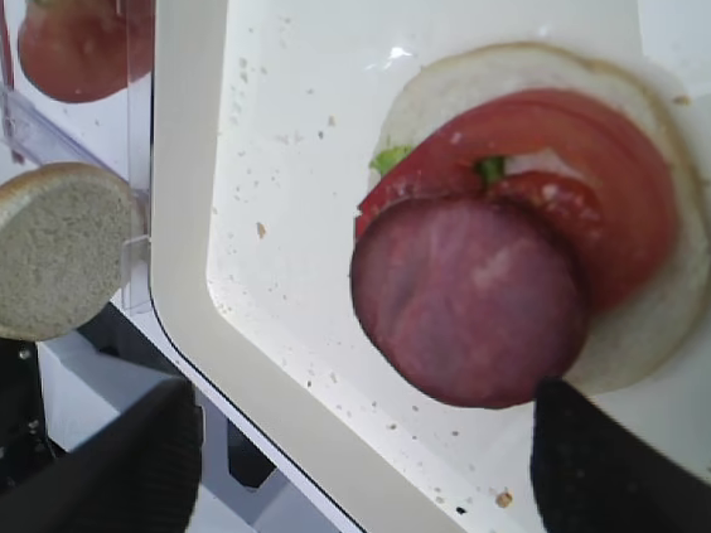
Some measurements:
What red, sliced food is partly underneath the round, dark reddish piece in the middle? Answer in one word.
Tomato
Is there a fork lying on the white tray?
No, there's no fork.
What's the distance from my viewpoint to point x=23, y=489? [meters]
~0.082 m
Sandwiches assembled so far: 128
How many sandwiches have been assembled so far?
So far, 128 sandwiches have been assembled.
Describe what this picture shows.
A close view from above of a white tray with a partly built sandwich of bread, tomato and a round slice of meat, with dark gripper tips at the bottom and another bun piece off to the left.
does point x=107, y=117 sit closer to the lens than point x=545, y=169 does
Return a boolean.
False
